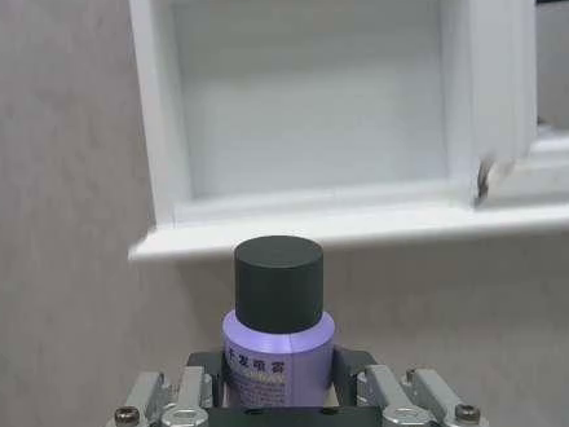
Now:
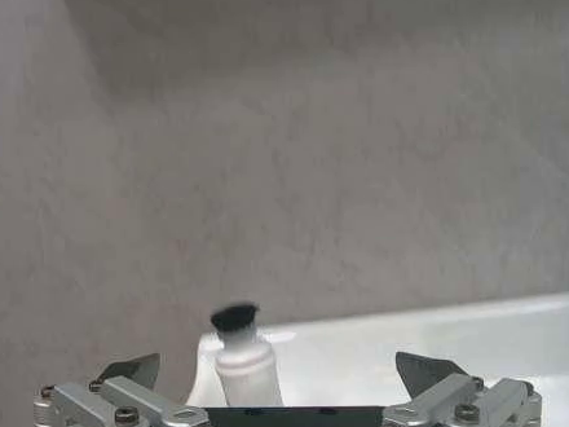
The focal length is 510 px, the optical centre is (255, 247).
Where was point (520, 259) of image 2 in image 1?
out of view
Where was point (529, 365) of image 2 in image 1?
out of view
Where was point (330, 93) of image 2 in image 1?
[391, 362]
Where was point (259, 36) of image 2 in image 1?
[337, 312]
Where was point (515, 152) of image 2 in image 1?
[533, 421]
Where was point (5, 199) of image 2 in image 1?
[102, 409]
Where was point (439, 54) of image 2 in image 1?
[480, 344]
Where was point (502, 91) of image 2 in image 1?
[527, 376]
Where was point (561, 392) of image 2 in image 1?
out of view
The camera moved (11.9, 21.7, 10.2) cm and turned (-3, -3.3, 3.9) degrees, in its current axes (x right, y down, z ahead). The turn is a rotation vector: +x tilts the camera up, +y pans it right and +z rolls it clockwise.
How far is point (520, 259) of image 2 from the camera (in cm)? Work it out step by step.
Match in image 1: out of view, so can't triangulate
Estimated depth ≈ 44.6 cm
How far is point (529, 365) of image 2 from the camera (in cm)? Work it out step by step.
Match in image 1: out of view, so can't triangulate
Estimated depth ≈ 43.4 cm
